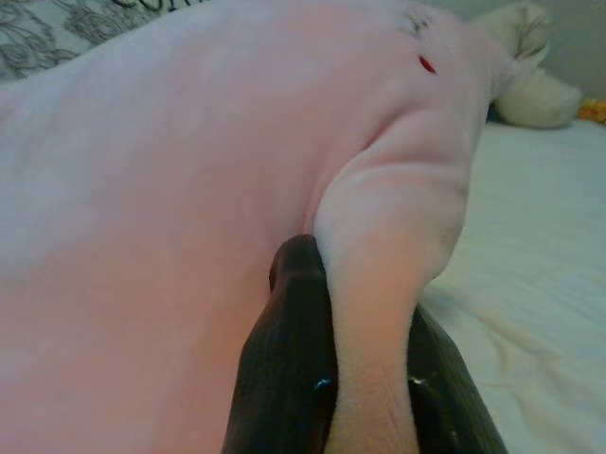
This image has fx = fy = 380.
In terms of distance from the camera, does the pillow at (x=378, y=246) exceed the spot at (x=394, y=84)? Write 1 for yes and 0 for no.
0
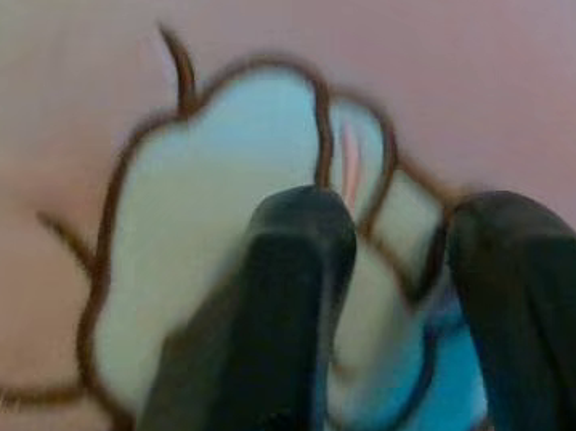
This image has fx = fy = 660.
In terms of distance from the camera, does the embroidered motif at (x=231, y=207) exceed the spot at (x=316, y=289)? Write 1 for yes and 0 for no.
1
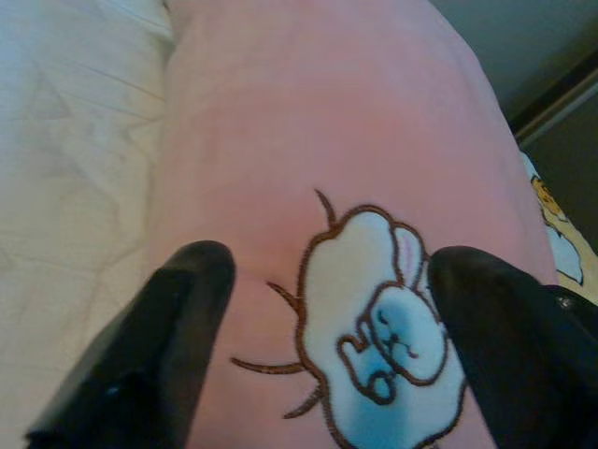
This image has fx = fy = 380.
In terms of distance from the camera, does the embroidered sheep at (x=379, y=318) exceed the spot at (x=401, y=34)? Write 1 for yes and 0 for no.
0
